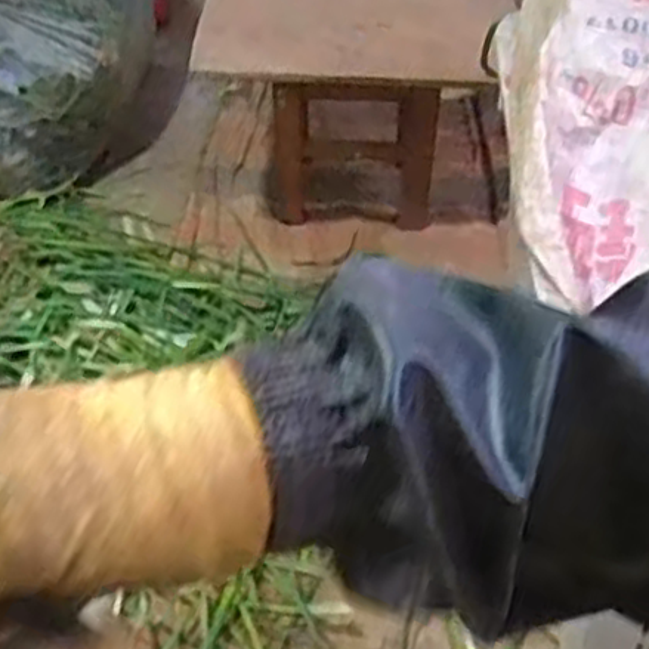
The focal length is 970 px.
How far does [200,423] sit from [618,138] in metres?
0.647

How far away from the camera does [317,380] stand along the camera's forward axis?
0.833 ft

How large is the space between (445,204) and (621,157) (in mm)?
582

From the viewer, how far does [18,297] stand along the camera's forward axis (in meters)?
1.196

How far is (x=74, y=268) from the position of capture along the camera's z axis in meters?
1.264

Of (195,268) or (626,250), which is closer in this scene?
(626,250)

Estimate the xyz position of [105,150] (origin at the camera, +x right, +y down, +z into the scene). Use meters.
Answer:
(-0.350, -0.279, 1.537)

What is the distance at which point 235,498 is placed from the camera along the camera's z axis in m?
0.245

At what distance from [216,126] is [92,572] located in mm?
1425

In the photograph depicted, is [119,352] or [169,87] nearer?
[119,352]

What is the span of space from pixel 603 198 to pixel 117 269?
68.9cm

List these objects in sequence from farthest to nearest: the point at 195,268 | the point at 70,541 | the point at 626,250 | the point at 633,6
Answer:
1. the point at 195,268
2. the point at 633,6
3. the point at 626,250
4. the point at 70,541

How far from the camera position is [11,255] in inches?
49.82

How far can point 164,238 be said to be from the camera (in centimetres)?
134.0

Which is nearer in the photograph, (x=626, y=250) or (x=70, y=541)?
(x=70, y=541)

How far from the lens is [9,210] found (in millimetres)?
1372

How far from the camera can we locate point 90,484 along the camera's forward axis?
235 mm

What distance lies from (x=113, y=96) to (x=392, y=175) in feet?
1.430

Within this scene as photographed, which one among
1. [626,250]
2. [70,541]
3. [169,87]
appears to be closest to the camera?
[70,541]

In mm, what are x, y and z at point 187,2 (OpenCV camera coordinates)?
(-298, -698, 2054)

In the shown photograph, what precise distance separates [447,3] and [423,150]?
0.666ft

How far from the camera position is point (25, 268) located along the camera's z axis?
1.245 meters

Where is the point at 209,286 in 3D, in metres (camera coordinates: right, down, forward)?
(-0.145, -0.049, 1.224)
